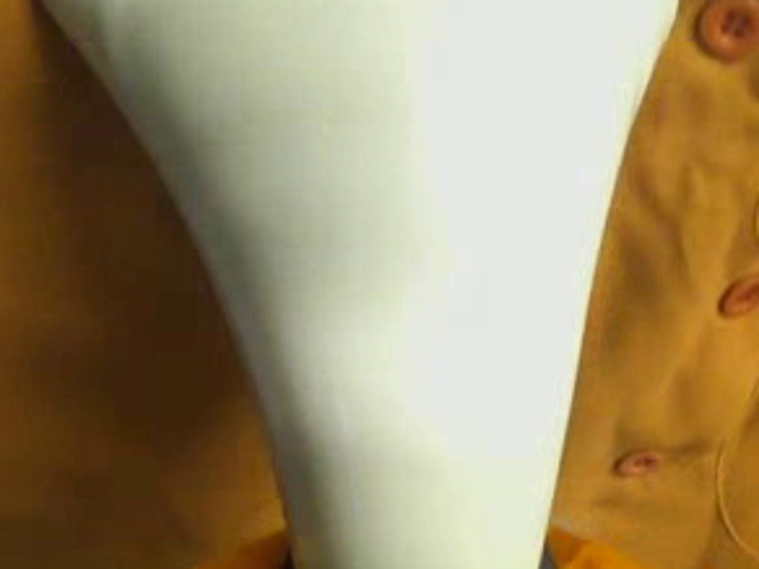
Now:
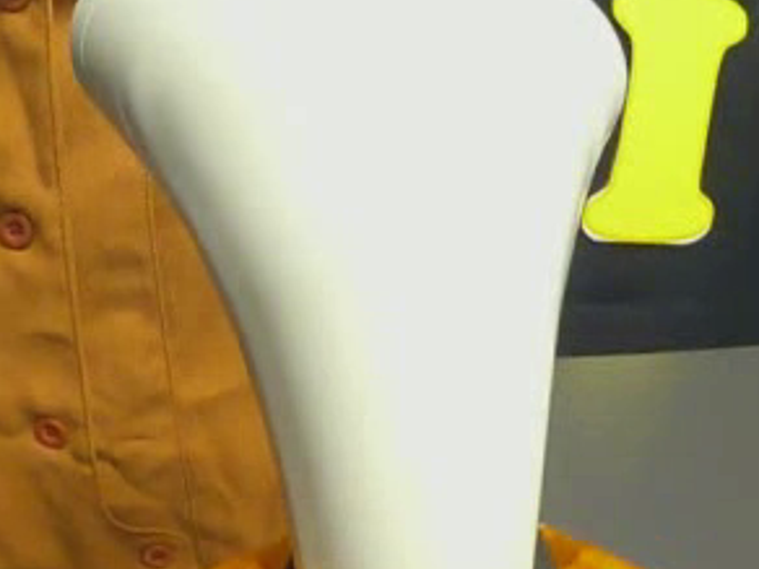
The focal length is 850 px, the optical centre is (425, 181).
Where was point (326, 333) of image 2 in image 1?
moved
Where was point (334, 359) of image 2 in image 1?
moved
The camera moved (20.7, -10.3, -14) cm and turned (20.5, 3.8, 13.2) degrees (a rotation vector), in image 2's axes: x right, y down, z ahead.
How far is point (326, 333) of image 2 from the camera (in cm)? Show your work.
Match in image 1: it moved, so can't triangulate
Depth ≈ 11.0 cm
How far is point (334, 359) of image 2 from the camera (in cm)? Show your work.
Match in image 1: it moved, so can't triangulate
Depth ≈ 10.9 cm
